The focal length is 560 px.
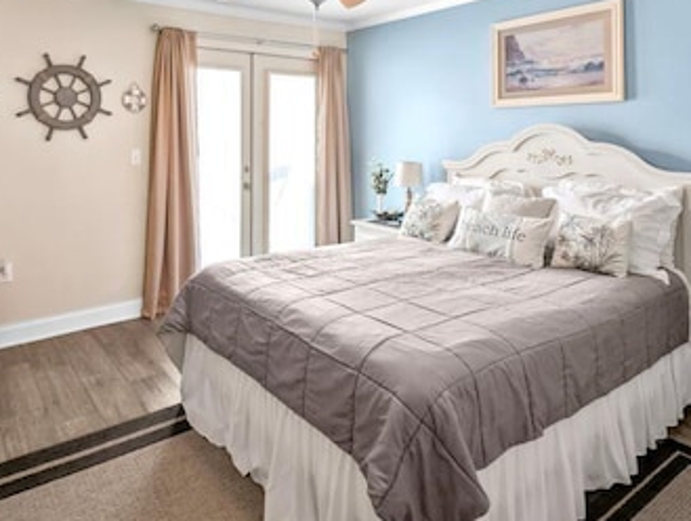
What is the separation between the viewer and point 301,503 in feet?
7.18

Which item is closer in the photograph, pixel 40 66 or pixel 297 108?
pixel 40 66

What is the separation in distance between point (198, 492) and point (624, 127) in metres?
3.09

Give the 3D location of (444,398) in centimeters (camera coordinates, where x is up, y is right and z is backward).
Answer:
(-39, 29, -176)

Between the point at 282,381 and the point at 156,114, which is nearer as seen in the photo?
the point at 282,381

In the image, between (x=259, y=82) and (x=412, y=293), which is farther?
(x=259, y=82)

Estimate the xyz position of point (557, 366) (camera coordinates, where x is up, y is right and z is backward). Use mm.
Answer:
(-359, 759, -2132)

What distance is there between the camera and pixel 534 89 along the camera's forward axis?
3.79 metres

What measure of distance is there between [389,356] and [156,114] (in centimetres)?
310

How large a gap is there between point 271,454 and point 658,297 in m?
1.93

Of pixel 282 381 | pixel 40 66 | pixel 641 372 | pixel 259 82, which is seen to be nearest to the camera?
pixel 282 381

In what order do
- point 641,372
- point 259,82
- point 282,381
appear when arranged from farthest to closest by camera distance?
1. point 259,82
2. point 641,372
3. point 282,381

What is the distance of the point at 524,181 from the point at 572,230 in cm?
85

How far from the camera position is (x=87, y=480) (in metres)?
2.51

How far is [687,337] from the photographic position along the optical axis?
10.1 ft

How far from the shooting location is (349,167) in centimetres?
543

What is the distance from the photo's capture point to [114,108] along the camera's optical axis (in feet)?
13.1

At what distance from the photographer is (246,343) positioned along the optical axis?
8.00ft

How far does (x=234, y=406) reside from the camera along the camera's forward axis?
258cm

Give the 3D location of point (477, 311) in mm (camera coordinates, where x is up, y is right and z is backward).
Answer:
(-183, 524, -2316)

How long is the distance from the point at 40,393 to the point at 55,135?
1.76m

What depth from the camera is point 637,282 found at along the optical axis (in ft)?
9.26

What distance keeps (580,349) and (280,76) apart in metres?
3.63
